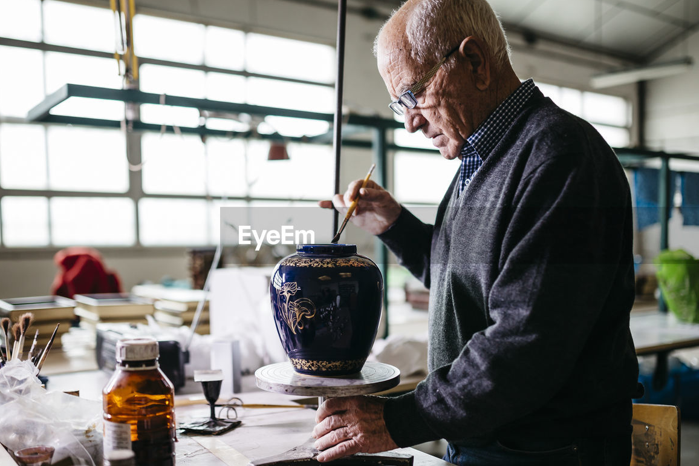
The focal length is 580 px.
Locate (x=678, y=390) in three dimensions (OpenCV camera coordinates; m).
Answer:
(2.06, 0.98, 3.69)

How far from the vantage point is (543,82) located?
970 centimetres

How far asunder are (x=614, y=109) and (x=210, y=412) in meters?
11.3

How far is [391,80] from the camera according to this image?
1.19 m

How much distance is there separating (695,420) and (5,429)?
168 inches

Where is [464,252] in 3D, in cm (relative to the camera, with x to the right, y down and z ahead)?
(22, 4, 110)

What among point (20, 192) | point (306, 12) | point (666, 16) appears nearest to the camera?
point (20, 192)

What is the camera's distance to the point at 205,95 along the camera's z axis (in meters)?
6.55

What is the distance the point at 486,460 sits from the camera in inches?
42.1

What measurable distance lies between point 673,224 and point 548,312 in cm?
312

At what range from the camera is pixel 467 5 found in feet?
3.56

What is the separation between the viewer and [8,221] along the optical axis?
18.6 feet

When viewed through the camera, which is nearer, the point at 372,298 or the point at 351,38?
the point at 372,298

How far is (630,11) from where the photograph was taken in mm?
8799

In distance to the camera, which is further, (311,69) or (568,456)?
(311,69)

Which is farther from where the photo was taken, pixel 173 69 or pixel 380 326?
pixel 173 69

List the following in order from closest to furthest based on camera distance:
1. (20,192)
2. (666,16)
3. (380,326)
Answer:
(380,326)
(20,192)
(666,16)

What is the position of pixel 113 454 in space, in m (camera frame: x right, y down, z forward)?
(-0.29, 0.27, 0.70)

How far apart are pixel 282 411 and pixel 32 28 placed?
5.75 m

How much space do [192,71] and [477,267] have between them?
6.21 metres

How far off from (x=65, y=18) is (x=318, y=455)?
6.23 metres

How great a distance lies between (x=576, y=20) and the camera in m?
8.95

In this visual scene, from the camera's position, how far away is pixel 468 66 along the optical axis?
1096 mm
